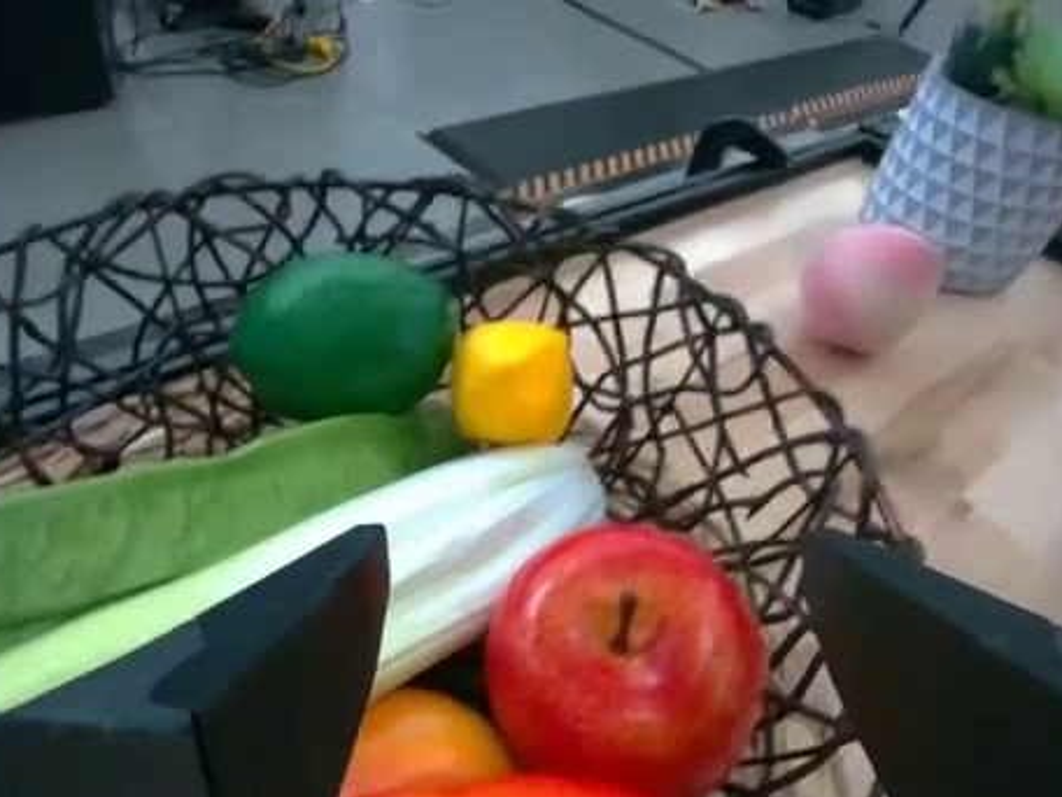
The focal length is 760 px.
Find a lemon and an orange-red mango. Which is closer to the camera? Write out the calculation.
Lemon: pixel (513, 381), depth ≈ 27.6 cm
Orange-red mango: pixel (415, 744), depth ≈ 20.4 cm
Comparison: 20.4 < 27.6
Closer: orange-red mango
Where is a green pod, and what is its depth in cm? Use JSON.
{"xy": [59, 560], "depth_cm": 18.1}
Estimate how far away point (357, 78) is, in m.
2.696
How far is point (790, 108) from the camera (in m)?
2.961
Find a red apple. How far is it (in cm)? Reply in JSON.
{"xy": [625, 665], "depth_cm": 20.0}
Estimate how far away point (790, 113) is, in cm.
292.4
